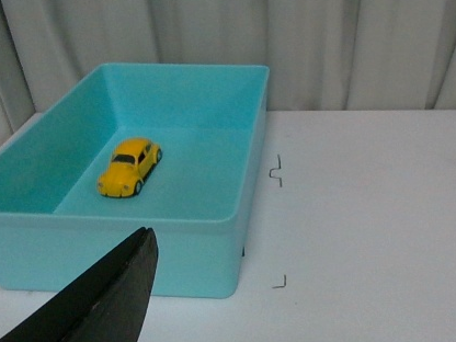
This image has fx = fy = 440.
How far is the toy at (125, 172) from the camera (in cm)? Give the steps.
True span: about 8.1 cm
Opposite edges: (110, 196), (147, 139)
Apparent span = sqrt((147 - 110)^2 + (196 - 139)^2) = 68 px
Distance = focal length * true span / apparent span = 440 * 8.1 / 68 = 52.4 cm
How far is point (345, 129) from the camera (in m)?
0.661
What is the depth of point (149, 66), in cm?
56.1
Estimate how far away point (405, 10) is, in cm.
55.7
